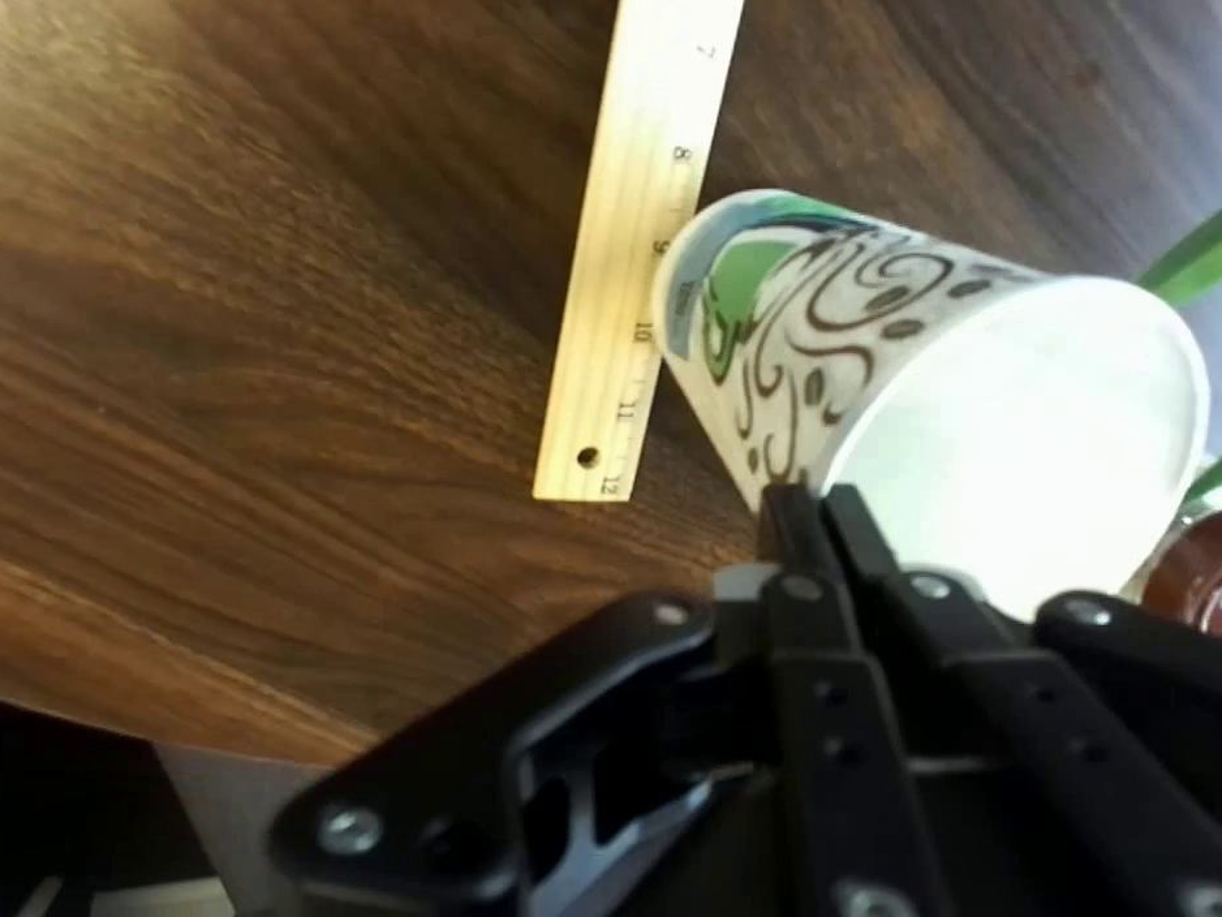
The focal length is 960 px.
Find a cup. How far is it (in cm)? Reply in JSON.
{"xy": [903, 367], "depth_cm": 16.2}
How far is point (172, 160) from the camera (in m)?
0.23
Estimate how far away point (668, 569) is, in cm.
32.4
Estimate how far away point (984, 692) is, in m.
0.10
